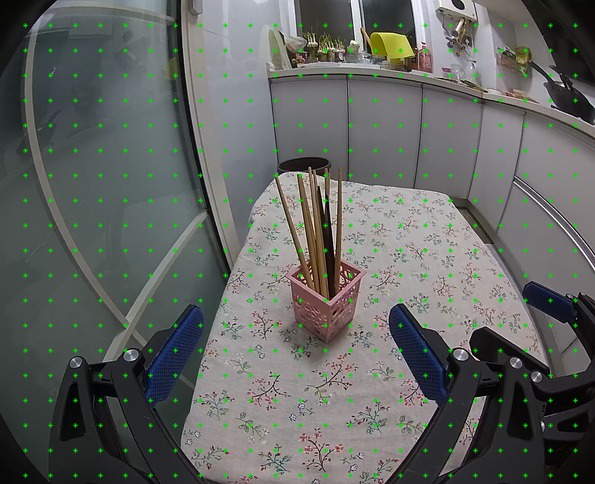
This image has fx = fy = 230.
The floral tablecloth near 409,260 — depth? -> 448 mm.
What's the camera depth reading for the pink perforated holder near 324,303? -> 261 mm.
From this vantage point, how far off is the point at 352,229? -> 545 mm.
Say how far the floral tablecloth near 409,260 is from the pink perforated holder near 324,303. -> 280 mm.
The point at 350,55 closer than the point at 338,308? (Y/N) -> N.
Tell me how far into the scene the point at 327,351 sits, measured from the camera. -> 305 mm.
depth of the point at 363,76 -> 891 mm.
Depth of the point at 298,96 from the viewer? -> 1019 mm.
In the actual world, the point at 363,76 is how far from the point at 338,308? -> 1134 mm.
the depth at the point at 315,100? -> 1017 mm.
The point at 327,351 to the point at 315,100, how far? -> 1145 mm.
